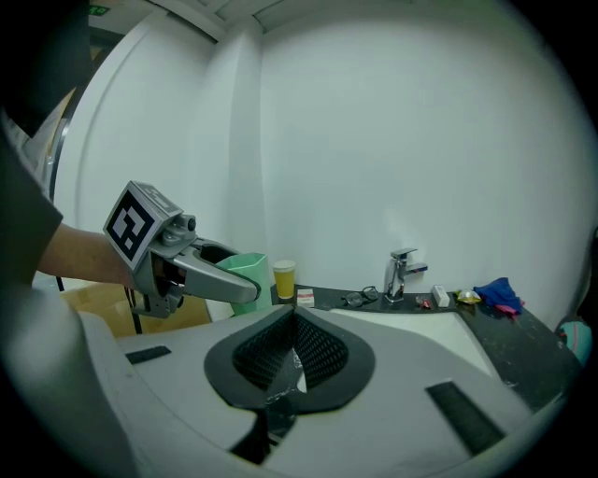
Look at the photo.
<question>What's the length of the vector from the surface at 239,114 to the surface at 362,198?</question>
<answer>Between the surface at 239,114 and the surface at 362,198, the distance is 24.1 inches.</answer>
<question>Estimate how far from the lens the surface at 362,198 is.</question>
<answer>The z-distance from the camera to the surface at 362,198 is 18.8 inches.</answer>
<question>Find the distance between the surface at 306,144 and the surface at 394,140.</question>
<answer>Between the surface at 306,144 and the surface at 394,140, the distance is 13.4 inches.</answer>
<question>how far apart the surface at 415,156 and the surface at 254,246</question>
<answer>The surface at 415,156 and the surface at 254,246 sit about 28.3 inches from each other.</answer>
<question>What's the depth of the surface at 355,231 in this frame?</question>
<answer>The camera is separated from the surface at 355,231 by 19.8 inches.</answer>
<question>Does the surface at 306,144 appear closer to the camera than the surface at 415,156 in this picture? Write 1 for yes and 0 for no.</question>
<answer>0</answer>
<question>the depth at the surface at 239,114?</question>
<answer>The surface at 239,114 appears at a camera distance of 18.2 inches.</answer>
